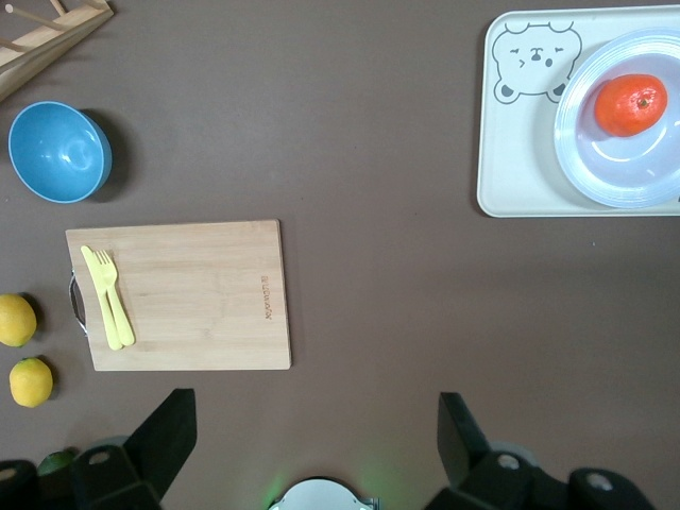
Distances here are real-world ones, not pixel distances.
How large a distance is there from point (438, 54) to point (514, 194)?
0.721 ft

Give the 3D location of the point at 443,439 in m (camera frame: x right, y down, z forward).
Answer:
(0.035, 0.063, 0.143)

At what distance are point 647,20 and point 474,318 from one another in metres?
0.454

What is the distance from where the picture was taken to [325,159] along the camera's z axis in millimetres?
591

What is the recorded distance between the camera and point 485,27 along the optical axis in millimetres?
541

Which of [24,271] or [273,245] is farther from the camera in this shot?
[24,271]

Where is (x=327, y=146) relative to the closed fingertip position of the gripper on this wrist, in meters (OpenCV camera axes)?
(-0.012, -0.224, 0.422)

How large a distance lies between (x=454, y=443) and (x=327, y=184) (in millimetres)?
504

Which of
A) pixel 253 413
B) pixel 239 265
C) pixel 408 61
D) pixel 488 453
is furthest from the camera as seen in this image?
pixel 253 413

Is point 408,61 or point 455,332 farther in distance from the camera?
point 455,332

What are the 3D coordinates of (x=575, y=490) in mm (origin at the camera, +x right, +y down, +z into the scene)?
(54, 54, 95)

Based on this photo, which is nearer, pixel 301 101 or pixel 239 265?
pixel 301 101

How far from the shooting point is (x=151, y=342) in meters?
0.660

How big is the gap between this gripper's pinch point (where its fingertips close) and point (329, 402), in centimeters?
54.3

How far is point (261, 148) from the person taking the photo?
1.940 feet

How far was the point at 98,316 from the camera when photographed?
0.654m

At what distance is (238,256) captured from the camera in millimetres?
618

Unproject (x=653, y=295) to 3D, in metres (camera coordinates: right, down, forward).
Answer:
(0.462, 0.054, 0.607)

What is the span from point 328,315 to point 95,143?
423 mm

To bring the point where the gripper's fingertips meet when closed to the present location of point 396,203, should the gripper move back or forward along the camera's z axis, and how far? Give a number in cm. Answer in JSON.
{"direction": "forward", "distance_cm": 43.5}

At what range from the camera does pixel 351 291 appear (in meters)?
0.633

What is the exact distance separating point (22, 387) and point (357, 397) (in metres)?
0.540

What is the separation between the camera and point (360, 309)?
63.9 cm

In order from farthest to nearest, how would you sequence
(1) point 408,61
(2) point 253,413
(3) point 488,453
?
(2) point 253,413
(1) point 408,61
(3) point 488,453

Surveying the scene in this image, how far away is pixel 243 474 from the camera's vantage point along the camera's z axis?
72.2 cm

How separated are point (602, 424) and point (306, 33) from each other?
2.455 feet

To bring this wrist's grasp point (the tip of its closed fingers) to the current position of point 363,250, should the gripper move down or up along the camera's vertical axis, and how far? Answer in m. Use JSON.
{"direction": "up", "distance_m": 0.076}
